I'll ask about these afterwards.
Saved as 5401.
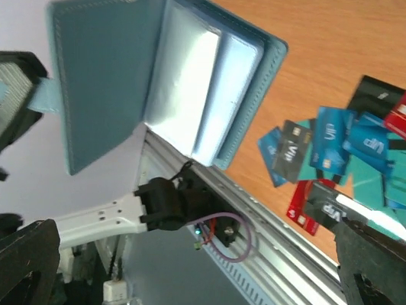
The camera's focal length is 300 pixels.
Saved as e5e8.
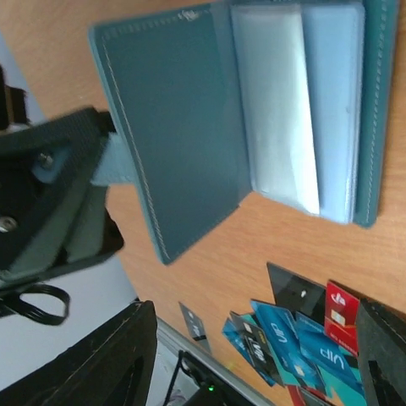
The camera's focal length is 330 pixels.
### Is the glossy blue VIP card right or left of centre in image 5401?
Right

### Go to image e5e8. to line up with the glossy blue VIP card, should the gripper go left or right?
Right

